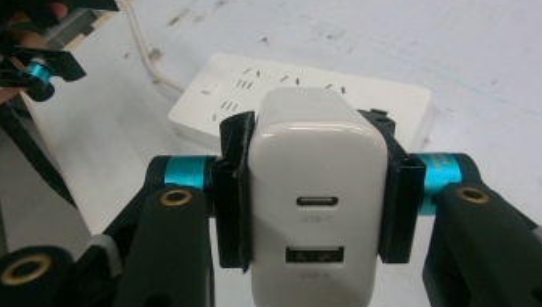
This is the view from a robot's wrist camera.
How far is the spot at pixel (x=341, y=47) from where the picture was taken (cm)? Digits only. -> 33.7
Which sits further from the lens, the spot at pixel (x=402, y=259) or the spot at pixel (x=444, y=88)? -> spot at pixel (x=444, y=88)
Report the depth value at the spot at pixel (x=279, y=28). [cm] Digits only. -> 38.8
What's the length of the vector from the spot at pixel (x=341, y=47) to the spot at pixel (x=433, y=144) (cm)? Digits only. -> 13.8
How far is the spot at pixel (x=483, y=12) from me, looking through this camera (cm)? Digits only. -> 29.8
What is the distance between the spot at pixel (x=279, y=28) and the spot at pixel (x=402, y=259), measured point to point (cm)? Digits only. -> 34.2
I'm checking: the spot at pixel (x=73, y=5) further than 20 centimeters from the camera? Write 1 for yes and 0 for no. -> 1
